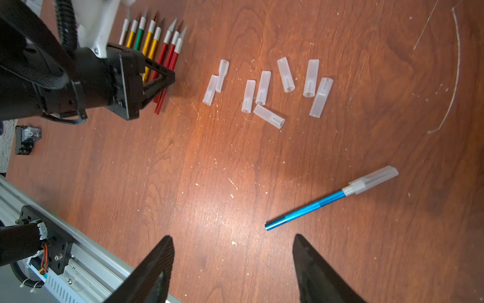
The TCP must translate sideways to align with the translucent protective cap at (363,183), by 5 inches right.
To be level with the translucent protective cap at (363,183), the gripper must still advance 3 inches.
